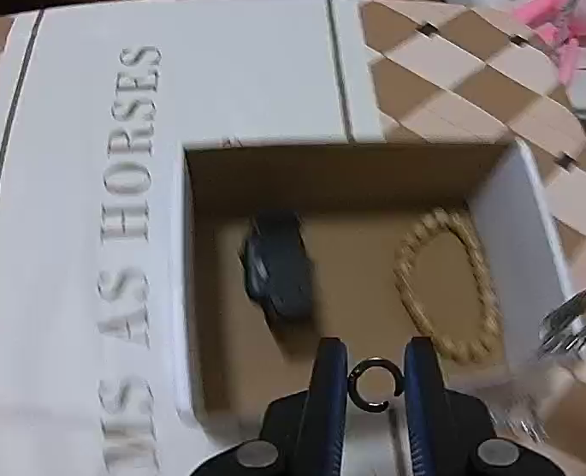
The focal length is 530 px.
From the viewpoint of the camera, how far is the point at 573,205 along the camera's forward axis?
32.6 centimetres

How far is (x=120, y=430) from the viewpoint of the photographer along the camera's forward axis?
0.246 metres

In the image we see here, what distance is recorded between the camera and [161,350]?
0.869 feet

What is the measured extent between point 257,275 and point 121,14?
22.8 centimetres

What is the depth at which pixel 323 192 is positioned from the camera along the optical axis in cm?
28.3

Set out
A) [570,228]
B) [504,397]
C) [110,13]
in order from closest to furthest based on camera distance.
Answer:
1. [504,397]
2. [570,228]
3. [110,13]

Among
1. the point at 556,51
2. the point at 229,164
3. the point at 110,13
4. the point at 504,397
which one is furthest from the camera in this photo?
the point at 556,51

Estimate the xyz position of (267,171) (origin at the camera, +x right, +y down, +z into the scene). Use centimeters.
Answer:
(-1.3, -3.3, 25.9)

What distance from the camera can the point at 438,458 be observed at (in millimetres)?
81

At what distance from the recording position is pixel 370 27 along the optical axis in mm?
369

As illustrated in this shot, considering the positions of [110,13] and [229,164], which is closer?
[229,164]

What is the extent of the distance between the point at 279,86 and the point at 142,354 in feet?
0.624

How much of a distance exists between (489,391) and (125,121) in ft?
0.890

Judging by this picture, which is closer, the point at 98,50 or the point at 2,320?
the point at 2,320

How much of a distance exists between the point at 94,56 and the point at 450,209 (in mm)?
260

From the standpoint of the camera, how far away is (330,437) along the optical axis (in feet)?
0.305

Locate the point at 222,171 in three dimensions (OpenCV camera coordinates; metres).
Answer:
(-0.034, -0.032, 0.253)

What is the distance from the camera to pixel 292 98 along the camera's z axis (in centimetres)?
33.5

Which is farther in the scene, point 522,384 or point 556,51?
point 556,51

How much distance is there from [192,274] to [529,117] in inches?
10.44

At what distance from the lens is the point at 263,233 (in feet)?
0.798

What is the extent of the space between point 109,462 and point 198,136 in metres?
0.195

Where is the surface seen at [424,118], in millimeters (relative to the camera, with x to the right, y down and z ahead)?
(88, -81, 341)
